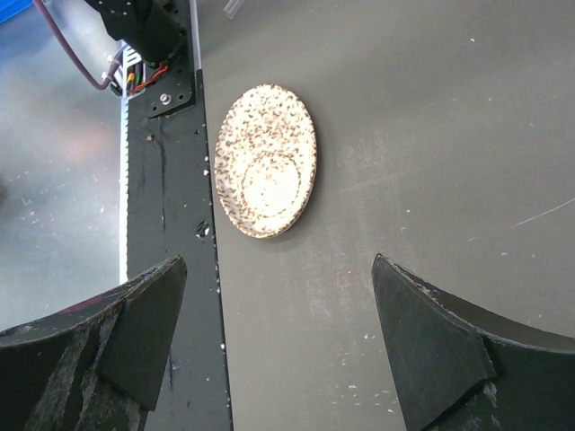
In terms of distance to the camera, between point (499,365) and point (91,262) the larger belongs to point (91,262).
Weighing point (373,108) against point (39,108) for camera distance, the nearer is point (373,108).
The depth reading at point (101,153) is 46 cm.
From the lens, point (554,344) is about 6 cm away.
